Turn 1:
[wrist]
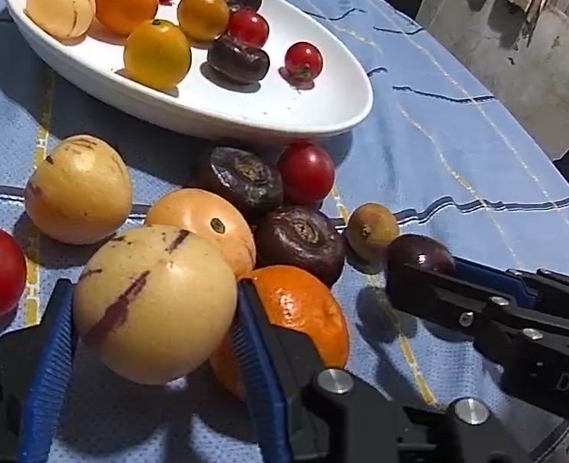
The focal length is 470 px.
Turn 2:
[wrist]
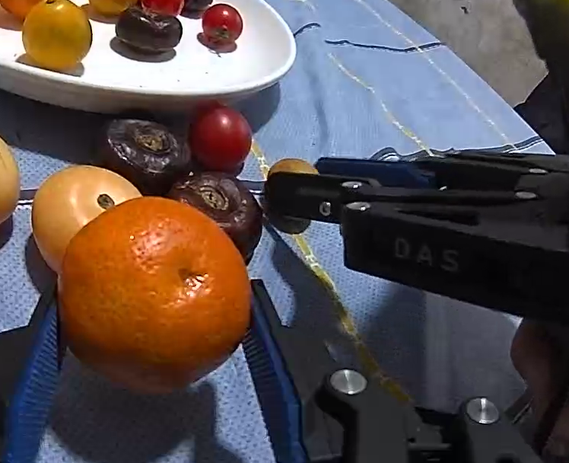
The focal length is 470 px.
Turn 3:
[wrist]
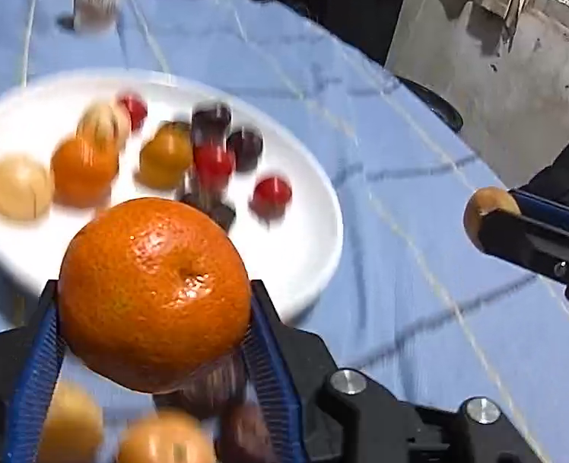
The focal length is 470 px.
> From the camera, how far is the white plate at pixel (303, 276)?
288 mm
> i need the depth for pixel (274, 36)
672 mm
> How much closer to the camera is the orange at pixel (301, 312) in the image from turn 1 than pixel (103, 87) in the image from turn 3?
206 mm
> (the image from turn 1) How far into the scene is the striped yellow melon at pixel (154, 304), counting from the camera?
98 mm
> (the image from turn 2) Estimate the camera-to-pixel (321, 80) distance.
331 mm
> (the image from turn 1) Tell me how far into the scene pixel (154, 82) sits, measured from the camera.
233 mm
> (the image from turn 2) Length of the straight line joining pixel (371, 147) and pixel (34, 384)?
260 mm
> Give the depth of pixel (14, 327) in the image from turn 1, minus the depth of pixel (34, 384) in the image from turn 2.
59 mm
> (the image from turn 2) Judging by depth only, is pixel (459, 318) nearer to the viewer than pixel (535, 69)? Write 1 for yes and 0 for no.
1
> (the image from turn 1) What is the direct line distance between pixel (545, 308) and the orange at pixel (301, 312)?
128 mm
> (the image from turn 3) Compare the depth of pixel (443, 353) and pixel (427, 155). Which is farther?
Pixel (427, 155)
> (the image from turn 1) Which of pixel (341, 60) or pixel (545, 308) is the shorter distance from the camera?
Pixel (545, 308)
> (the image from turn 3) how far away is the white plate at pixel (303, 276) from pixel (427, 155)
310 mm
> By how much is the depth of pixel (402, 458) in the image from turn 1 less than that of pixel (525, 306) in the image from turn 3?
313 mm
